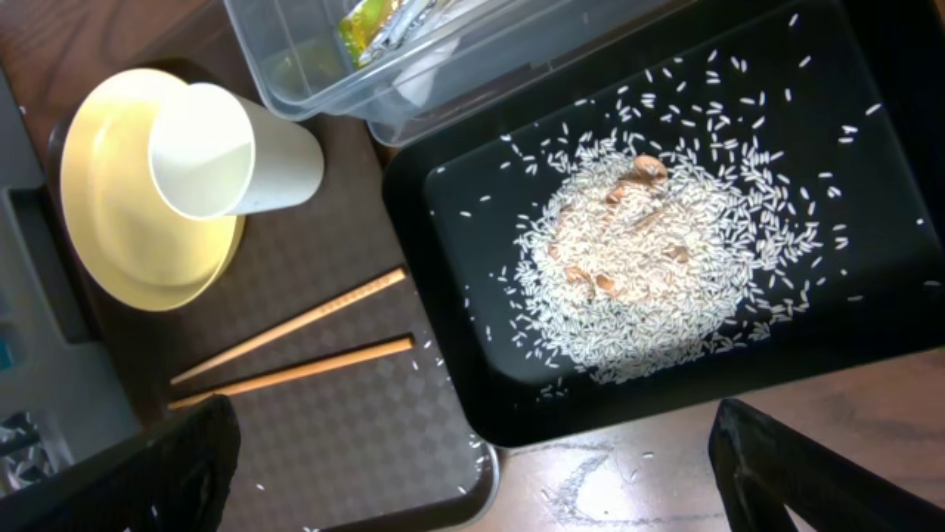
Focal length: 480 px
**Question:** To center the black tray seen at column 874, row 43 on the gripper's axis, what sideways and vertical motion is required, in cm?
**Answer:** To line the gripper up with the black tray seen at column 874, row 43 in its own frame, it should move 19.8 centimetres right and 7.3 centimetres up.

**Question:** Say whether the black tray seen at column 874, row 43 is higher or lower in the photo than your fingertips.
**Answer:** In the photo, the black tray seen at column 874, row 43 appears higher than the fingertips.

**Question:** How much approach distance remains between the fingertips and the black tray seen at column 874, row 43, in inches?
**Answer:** The axial distance from the jaws to the black tray seen at column 874, row 43 is 7.3 inches.

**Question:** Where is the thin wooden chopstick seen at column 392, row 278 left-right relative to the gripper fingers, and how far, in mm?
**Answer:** Lining my fingers up with the thin wooden chopstick seen at column 392, row 278 takes a sideways move of 54 millimetres left.

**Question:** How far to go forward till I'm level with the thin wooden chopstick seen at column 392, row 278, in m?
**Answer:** Along where the gripper points, the separation between its tips and the thin wooden chopstick seen at column 392, row 278 is 0.223 metres.

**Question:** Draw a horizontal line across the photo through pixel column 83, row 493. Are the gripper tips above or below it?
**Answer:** In the photo, the gripper tips are above pixel column 83, row 493.

